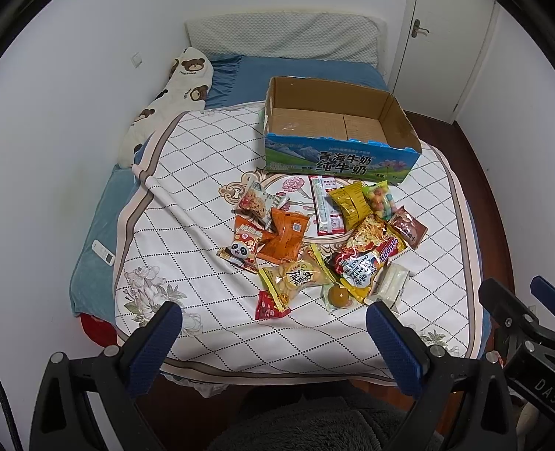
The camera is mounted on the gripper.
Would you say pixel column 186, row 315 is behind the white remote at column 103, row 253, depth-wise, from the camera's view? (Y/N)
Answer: N
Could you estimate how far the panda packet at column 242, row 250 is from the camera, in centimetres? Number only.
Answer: 37.7
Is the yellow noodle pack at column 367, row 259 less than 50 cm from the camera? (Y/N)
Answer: Y
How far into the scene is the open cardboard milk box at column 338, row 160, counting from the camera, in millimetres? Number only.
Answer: 386
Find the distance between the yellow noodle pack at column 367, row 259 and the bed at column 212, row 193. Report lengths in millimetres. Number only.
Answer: 320
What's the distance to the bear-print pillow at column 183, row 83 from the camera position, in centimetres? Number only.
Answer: 105.6
